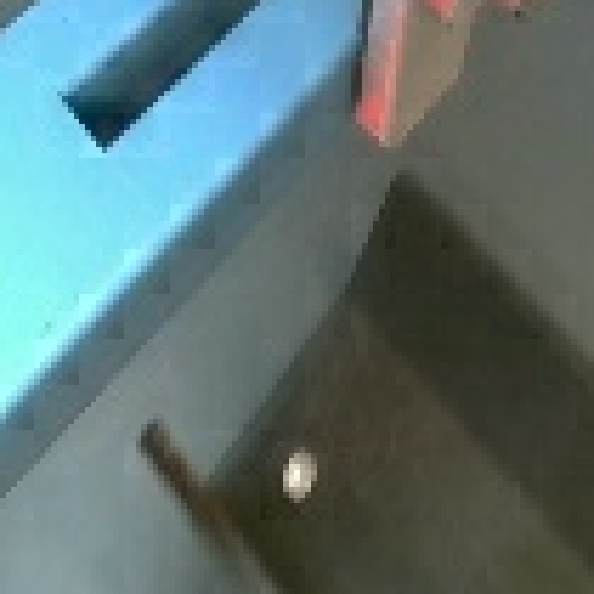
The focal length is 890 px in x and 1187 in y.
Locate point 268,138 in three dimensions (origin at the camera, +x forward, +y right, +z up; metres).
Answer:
(0.133, -0.004, 0.018)

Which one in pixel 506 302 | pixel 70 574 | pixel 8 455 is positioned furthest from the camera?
pixel 70 574

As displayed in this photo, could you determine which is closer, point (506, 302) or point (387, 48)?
point (387, 48)

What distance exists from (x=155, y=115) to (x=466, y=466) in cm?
18.6

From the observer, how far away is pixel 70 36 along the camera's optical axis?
135 millimetres

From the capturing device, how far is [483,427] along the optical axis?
0.29 m

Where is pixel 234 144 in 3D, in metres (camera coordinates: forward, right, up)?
(0.130, -0.009, 0.017)

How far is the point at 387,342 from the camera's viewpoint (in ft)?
0.99

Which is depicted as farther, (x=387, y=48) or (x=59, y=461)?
(x=59, y=461)

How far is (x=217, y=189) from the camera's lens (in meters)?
0.13

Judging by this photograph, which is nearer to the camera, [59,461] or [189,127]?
[189,127]

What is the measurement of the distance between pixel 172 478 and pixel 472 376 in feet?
0.34

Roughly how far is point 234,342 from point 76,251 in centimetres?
19.4

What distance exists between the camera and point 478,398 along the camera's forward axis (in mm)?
288

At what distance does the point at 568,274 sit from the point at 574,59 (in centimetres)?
6.6

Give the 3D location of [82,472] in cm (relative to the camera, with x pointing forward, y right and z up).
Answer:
(30.5, -7.3, -4.4)

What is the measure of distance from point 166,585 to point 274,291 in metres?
0.08

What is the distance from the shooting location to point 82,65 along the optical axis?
133mm

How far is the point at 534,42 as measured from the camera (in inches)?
13.31

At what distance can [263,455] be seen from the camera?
29.6 centimetres

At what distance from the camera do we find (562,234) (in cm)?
31.7

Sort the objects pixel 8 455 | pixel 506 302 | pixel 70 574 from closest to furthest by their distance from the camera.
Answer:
pixel 8 455 < pixel 506 302 < pixel 70 574

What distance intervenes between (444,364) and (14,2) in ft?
0.69
